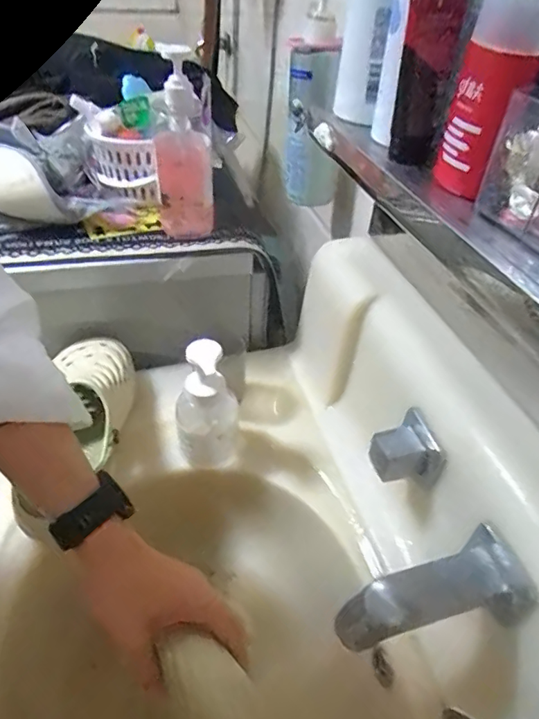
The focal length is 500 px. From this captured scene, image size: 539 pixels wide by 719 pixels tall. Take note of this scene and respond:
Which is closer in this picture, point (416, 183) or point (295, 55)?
point (416, 183)

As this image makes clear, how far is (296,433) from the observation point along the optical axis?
0.61 m

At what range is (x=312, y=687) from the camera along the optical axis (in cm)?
55.5

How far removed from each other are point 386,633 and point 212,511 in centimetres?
33.9

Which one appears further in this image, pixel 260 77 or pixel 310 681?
pixel 260 77

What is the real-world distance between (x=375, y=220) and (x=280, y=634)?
501 mm

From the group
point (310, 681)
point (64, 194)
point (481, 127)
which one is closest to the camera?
point (481, 127)

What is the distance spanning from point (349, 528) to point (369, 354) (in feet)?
0.60

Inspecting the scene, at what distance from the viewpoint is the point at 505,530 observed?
363 mm

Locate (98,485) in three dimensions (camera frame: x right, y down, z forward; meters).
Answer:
(-0.132, 0.097, 0.383)

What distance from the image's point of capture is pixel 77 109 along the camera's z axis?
0.66 m

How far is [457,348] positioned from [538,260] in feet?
0.60

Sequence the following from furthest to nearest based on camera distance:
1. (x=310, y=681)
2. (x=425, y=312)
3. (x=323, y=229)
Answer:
(x=323, y=229) > (x=310, y=681) > (x=425, y=312)

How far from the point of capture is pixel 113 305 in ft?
2.13

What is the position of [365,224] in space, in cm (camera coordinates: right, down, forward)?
(11.9, -16.7, 61.6)

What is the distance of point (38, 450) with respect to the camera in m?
0.38

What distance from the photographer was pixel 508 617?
13.92 inches

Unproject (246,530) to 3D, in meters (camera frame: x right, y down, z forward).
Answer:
(-0.029, 0.214, 0.620)

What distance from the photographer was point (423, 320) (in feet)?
1.61

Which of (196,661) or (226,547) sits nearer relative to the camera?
(196,661)

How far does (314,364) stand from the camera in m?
0.66

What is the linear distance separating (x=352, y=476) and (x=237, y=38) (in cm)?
107.3

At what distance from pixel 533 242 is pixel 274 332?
456mm
